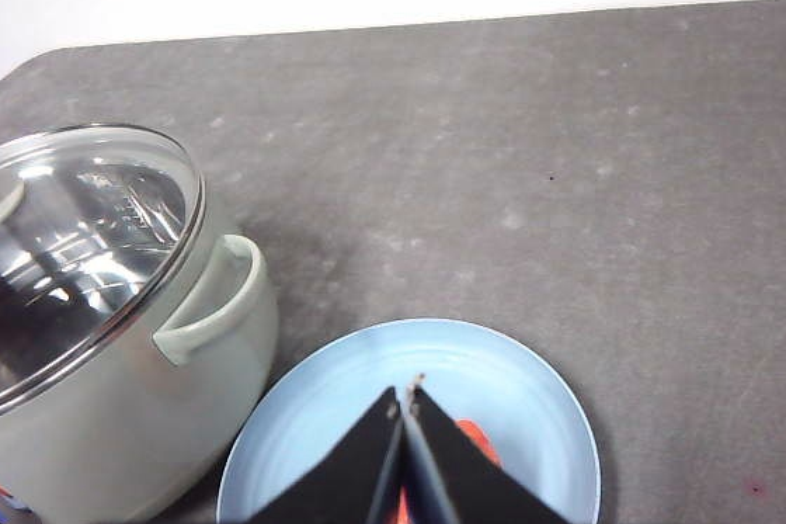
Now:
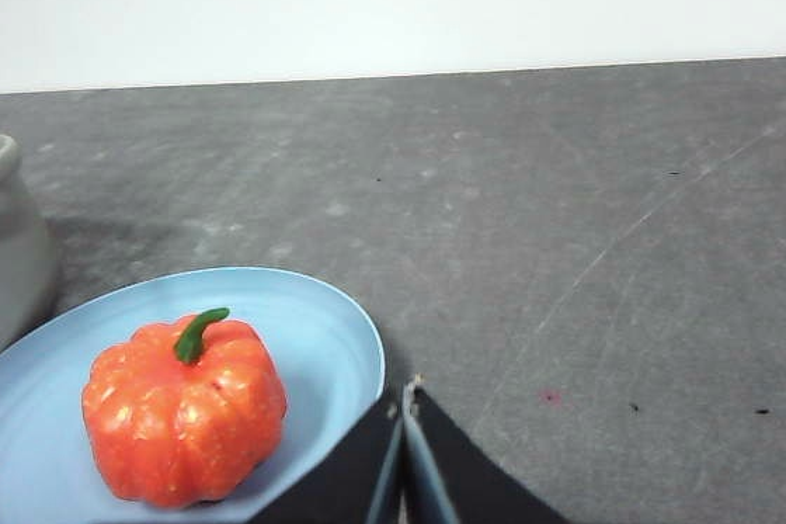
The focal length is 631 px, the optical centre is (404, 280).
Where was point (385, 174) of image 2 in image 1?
[557, 171]
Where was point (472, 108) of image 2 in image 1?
[646, 69]
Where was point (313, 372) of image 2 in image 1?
[520, 437]
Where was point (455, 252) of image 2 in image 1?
[644, 288]
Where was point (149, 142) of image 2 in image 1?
[311, 117]
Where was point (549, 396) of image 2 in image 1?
[755, 488]
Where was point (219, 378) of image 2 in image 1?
hidden
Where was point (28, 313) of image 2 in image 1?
[269, 370]
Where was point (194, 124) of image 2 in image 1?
[350, 91]
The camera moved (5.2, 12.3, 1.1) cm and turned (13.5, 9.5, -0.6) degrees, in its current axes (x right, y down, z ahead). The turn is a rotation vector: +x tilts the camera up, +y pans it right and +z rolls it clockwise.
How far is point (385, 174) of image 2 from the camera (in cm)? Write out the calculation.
Same point in image 1: (557, 171)
Lens distortion: small
Without the rotation = (557, 171) rotated by (-13.5, -9.5, 0.6) degrees = (448, 323)
Parallax in y = 323 - 174 = 149 px
Pixels from centre = 323 - 280 = 43 px
Depth = (focal length * move down - pixels from centre * move ahead) / parallax = (631 * 12.3 - 43 * 1.1) / 149 = (7761.3 - 47.3) / 149 = 7714 / 149 = 51.8 cm
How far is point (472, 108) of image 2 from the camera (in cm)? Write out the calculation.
Same point in image 1: (646, 69)
Lens distortion: small
Without the rotation = (646, 69) rotated by (-13.5, -9.5, 0.6) degrees = (525, 233)
Parallax in y = 233 - 108 = 125 px
Pixels from centre = 233 - 280 = -47 px
Depth = (focal length * move down - pixels from centre * move ahead) / parallax = (631 * 12.3 - (-47) * 1.1) / 125 = (7761.3 - (-51.7)) / 125 = 7813 / 125 = 62.5 cm
